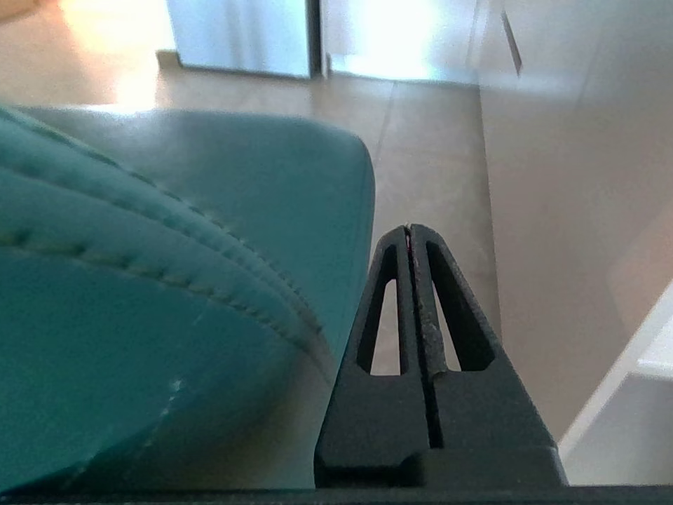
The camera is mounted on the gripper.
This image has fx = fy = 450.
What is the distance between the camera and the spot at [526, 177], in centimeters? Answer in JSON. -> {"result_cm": 86.1}
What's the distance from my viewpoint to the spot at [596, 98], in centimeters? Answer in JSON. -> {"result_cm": 52.2}
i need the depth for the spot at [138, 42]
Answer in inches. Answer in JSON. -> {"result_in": 97.4}
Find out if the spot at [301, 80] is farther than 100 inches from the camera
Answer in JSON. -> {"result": false}
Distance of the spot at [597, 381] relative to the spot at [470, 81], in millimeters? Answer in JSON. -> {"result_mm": 1897}
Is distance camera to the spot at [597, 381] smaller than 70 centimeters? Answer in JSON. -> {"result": true}
